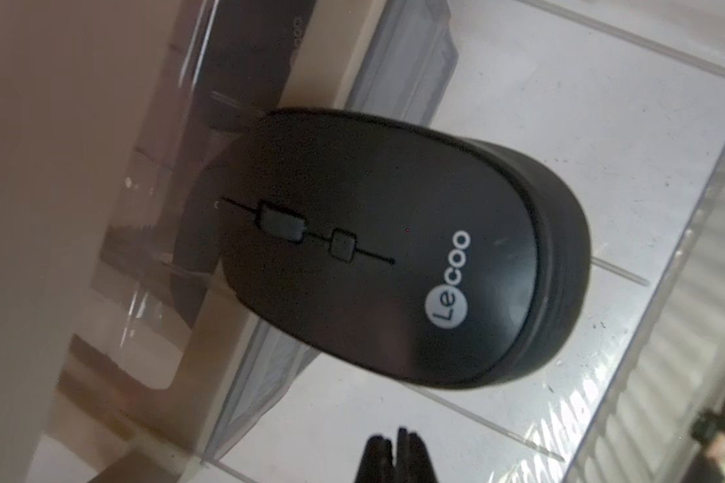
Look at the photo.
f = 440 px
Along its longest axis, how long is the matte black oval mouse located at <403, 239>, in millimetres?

about 97 mm

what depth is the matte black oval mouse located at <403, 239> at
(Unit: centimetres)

about 10.3 cm

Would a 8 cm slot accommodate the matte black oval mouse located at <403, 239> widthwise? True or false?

true

